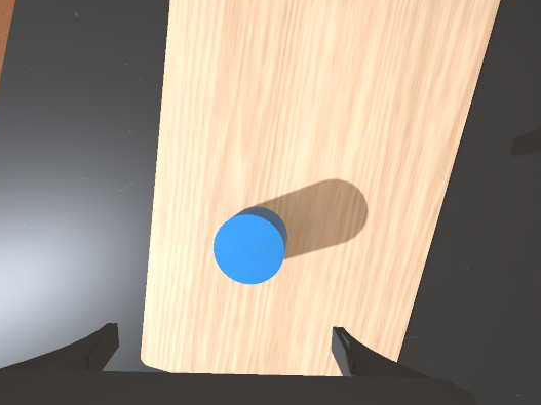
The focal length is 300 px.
Prompt: Sighting down the gripper, is the cylinder located at (x=250, y=245) within 8 mm of that line? Reply YES or NO.
Response: NO.

Prompt: Which ways, and how much each, should the gripper shift so its fingertips land on the spot at pixel (x=388, y=209)? Roughly is fine. Use a full sentence.
Response: Using the gripper's own axes, the move from the fingertips to the spot at pixel (x=388, y=209) is 126 mm to the right, 38 mm up and 125 mm forward.

Prompt: the spot at pixel (x=356, y=312) less than 70 mm from the end effector fingertips
Reply YES or NO.
Response: NO.

Prompt: depth from camera for the cylinder located at (x=250, y=245)
Roughly is fine. Use a full sentence.
Response: From the viewpoint of this photo, the cylinder located at (x=250, y=245) is 227 mm away.

